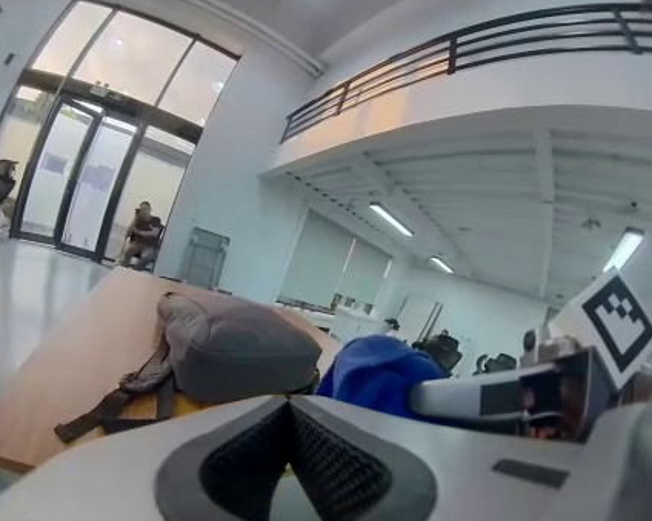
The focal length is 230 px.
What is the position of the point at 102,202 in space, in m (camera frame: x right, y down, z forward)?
(-3.492, -1.036, 2.646)

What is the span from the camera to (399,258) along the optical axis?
21.874 feet

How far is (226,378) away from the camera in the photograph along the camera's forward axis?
31.3 centimetres

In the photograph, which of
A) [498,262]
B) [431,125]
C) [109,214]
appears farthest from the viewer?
[498,262]

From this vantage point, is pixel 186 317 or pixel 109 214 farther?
pixel 109 214

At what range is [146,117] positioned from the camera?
9.382ft

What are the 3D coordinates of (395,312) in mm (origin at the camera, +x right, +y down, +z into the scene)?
(2093, 1518, 6771)

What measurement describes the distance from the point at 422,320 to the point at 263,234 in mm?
4813

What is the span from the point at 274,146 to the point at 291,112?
0.836 metres

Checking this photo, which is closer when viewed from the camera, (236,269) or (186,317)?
(186,317)

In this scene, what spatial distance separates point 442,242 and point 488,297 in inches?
87.99

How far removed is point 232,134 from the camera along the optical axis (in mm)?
3614

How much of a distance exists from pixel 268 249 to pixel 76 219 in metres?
3.410

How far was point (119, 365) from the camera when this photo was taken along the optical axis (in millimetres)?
285

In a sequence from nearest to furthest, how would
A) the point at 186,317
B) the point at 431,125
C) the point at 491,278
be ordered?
the point at 186,317, the point at 431,125, the point at 491,278

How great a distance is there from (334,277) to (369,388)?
5364 millimetres

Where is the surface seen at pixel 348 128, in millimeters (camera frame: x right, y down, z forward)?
(267, -1403, 2344)

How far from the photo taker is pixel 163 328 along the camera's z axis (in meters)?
0.420

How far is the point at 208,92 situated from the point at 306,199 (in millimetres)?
2767

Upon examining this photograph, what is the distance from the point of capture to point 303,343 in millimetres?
456

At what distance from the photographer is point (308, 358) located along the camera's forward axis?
0.452m

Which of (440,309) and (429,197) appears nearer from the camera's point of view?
(429,197)

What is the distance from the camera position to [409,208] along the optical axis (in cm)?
361.4
